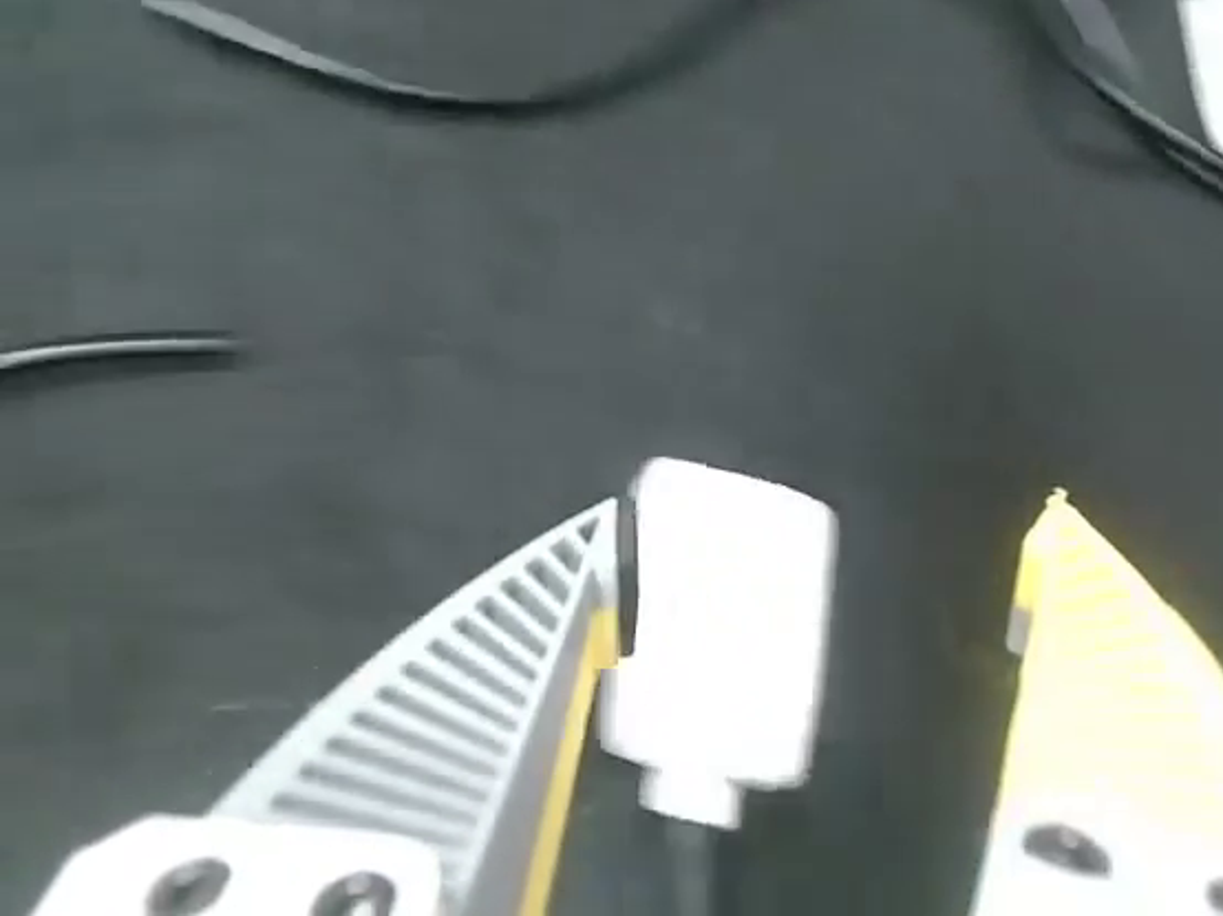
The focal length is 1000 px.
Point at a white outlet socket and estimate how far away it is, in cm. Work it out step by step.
Position in the image: (718, 630)
Edge pixels: (690, 822), (744, 475)
Span in the image = sqrt((744 - 690)^2 + (822 - 475)^2) = 351 px
True span: about 5.8 cm
Depth = focal length * true span / span in the image = 1000 * 5.8 / 351 = 16.5 cm
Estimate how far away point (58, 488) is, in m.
0.17
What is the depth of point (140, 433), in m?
0.18
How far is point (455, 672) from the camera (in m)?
0.10
